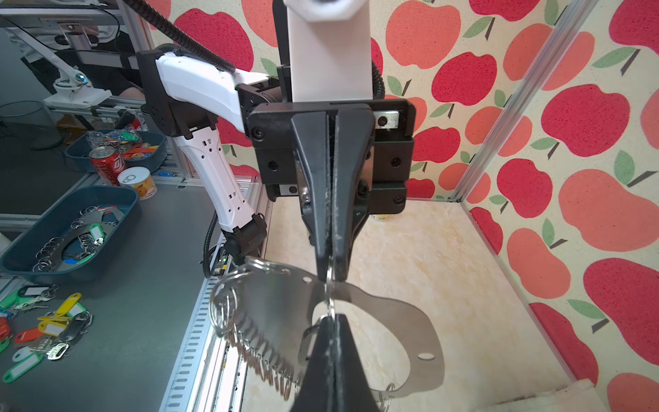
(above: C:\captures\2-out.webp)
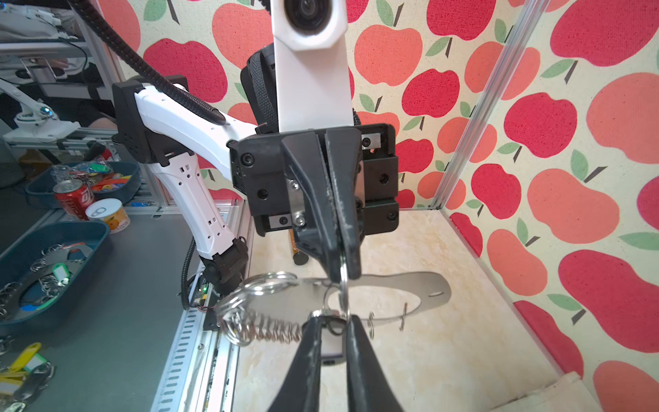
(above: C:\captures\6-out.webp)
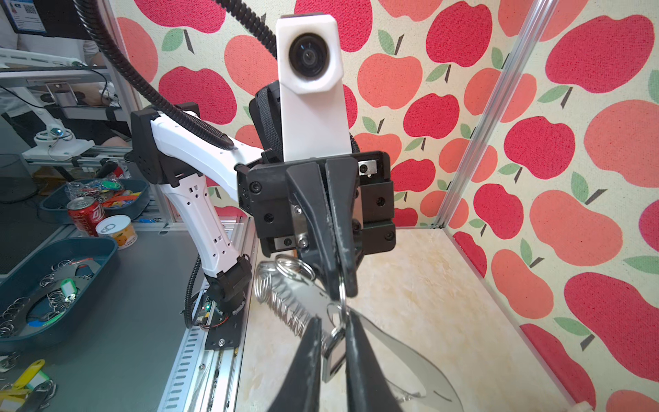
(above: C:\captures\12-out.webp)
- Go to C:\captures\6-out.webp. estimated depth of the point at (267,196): 16 cm
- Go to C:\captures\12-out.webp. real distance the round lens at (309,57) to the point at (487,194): 84 cm
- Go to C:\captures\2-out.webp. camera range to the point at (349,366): 7 cm
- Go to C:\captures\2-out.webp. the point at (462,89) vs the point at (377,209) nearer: The point at (377,209)
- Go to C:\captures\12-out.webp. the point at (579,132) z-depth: 54 cm
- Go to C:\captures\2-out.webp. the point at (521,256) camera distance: 69 cm
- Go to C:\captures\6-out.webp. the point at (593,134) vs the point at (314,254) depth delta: 39 cm
